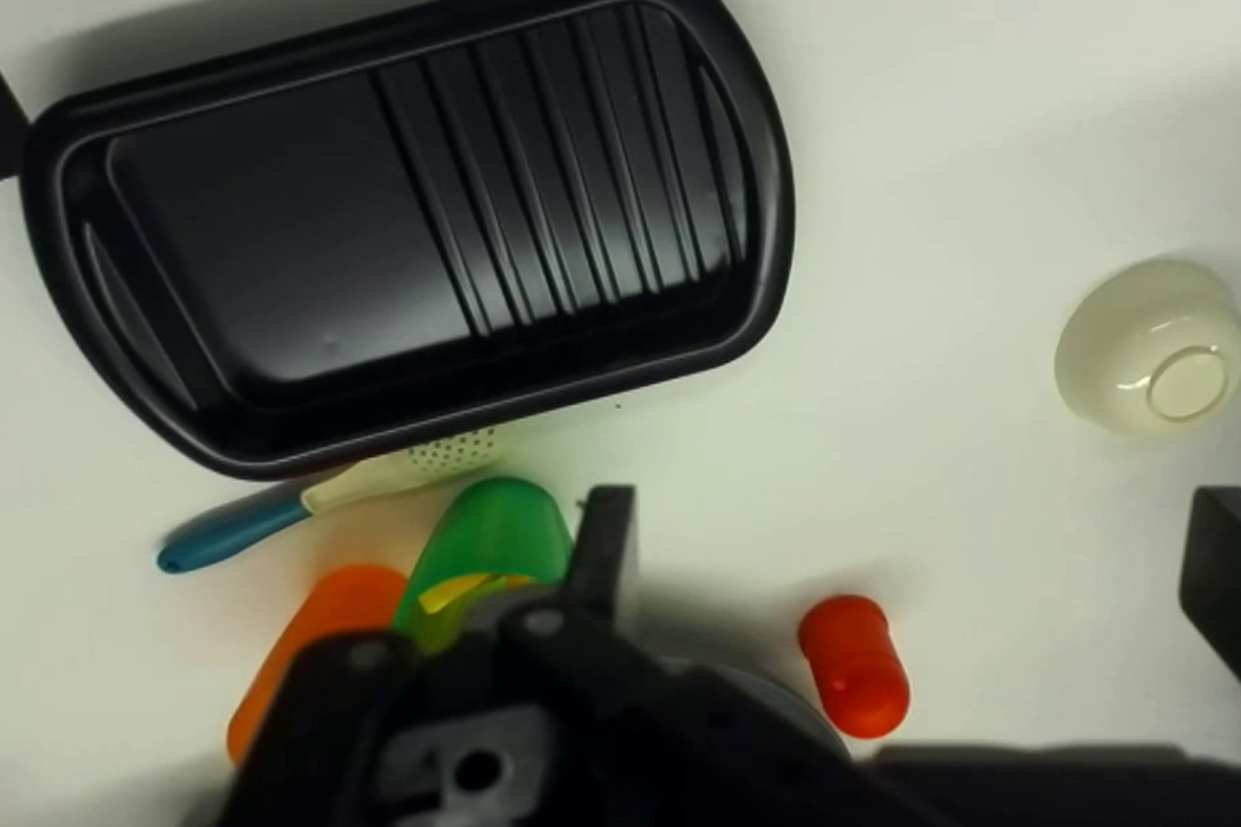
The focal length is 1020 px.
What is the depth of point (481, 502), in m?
0.418
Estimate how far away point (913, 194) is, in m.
0.400
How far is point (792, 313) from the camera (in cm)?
42.0
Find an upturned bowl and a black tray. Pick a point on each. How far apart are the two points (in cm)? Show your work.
Upturned bowl: pixel (1141, 348), depth ≈ 41.5 cm
Black tray: pixel (409, 214), depth ≈ 37.6 cm
Difference across the image ≈ 29.1 cm
Depth difference = 41.5 - 37.6 = 3.9 cm
Distance = √(difference across the image² + depth difference²) = √(29.1² + 3.9²) = 29.4 cm
